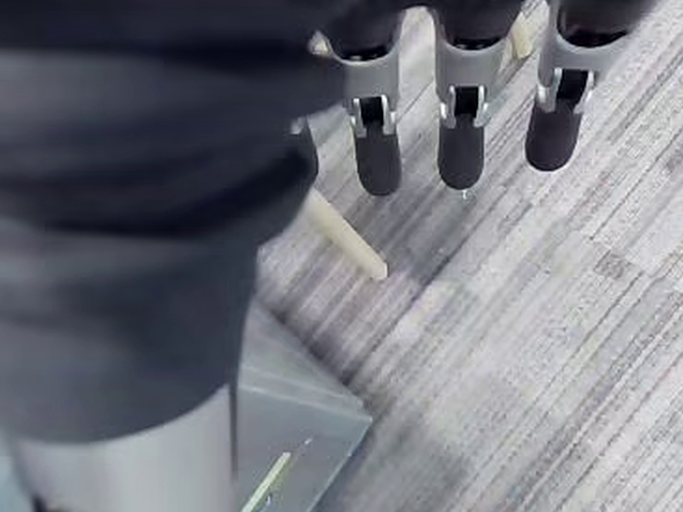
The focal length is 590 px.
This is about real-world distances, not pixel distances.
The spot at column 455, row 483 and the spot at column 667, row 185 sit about four hundred ten millimetres from each other.
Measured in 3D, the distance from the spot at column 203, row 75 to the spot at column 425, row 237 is six hundred ninety-eight millimetres.
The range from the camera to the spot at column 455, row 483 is six hundred twenty-four millimetres.
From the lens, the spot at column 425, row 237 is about seven hundred forty-four millimetres away.
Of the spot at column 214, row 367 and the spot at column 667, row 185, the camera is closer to the spot at column 214, row 367.
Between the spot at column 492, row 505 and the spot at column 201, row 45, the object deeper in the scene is the spot at column 492, row 505.
